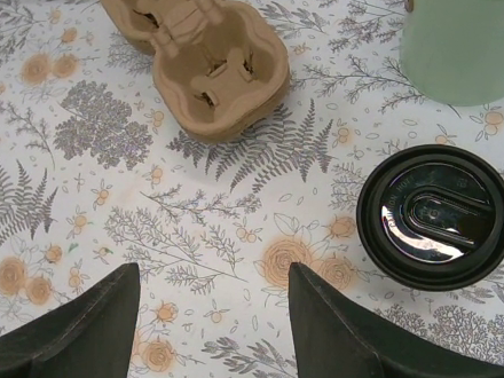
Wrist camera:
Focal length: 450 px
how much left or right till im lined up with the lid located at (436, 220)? right: 0.129 meters
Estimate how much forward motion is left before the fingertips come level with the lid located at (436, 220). about 0.084 meters
